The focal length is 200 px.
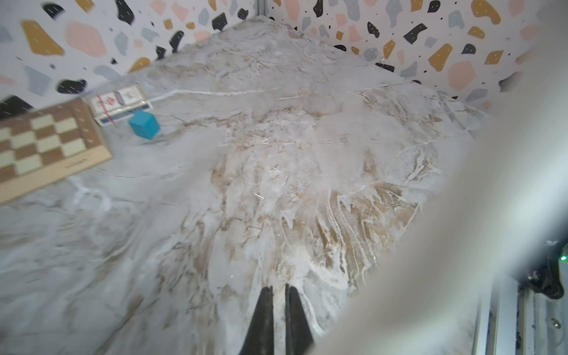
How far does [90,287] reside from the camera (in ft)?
0.735

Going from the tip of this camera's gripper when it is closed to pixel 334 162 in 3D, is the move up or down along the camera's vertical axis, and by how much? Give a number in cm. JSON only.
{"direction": "up", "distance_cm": 8.7}

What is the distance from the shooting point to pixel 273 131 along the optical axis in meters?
0.374

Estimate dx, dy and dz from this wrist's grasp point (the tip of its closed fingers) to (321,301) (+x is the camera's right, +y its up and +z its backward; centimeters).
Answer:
(4.9, -8.0, -14.3)

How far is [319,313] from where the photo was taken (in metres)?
0.232

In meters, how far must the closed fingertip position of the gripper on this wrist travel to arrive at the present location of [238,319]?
0.162

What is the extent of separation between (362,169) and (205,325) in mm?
310

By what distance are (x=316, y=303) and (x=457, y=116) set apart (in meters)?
0.501

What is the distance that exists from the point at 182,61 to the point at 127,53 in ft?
0.364

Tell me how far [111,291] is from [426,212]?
1.426 feet

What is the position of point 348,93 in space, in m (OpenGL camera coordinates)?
(0.157, 0.196, -0.458)

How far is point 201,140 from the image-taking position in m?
0.347

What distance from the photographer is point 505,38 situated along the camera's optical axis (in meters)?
0.418

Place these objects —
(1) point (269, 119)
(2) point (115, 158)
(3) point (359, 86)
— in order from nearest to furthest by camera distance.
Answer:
(2) point (115, 158) < (1) point (269, 119) < (3) point (359, 86)

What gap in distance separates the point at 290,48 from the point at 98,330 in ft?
2.065

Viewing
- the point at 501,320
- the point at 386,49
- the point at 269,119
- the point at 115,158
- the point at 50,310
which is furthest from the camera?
the point at 386,49

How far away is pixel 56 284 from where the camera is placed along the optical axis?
0.731ft

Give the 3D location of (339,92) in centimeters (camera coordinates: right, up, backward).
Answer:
(13.6, 20.0, -45.9)

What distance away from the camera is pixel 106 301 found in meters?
0.219

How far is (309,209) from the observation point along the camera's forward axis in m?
0.298

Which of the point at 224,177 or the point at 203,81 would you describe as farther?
the point at 203,81

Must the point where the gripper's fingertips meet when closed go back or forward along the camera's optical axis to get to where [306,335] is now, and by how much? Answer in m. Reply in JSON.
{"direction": "back", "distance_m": 0.030}

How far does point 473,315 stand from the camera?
24.6 centimetres

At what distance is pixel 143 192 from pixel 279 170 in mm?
203

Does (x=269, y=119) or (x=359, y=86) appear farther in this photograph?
(x=359, y=86)

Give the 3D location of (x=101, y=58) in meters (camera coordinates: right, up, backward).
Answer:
(-0.365, 0.243, -0.408)

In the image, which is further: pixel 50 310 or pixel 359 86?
pixel 359 86
